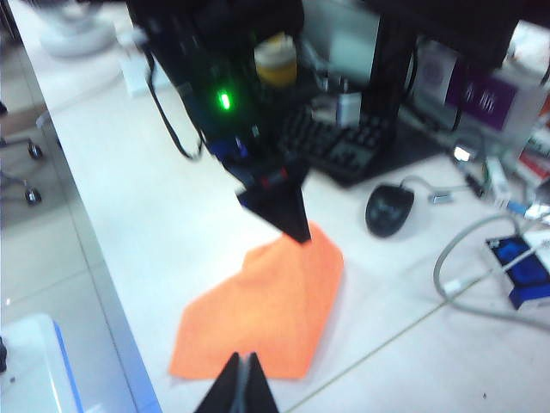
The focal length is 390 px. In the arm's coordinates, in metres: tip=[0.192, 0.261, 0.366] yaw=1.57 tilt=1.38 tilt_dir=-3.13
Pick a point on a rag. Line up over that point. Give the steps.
Rag: at (267, 311)
Spot straight below the gripper: below the image
Error right in the image ≈ -0.028 m
Error up in the image ≈ 0.227 m
Image right, in the arm's axes = (cos(yaw), sin(yaw)) = (cos(1.57), sin(1.57)) = (0.001, 1.000)
Image up, in the arm's axes = (-sin(yaw), cos(yaw)) = (-1.000, 0.001)
Move = error right × image right + error up × image up = -0.028 × (0.001, 1.000) + 0.227 × (-1.000, 0.001) = (-0.227, -0.028) m
Target = tip + move = (0.192, 0.261) + (-0.227, -0.028) = (-0.035, 0.233) m
Length of the move = √((-0.227)² + (-0.028)²) = 0.229 m
Lined up before moving (within 0.02 m)? 0.229 ≥ 0.02, so no
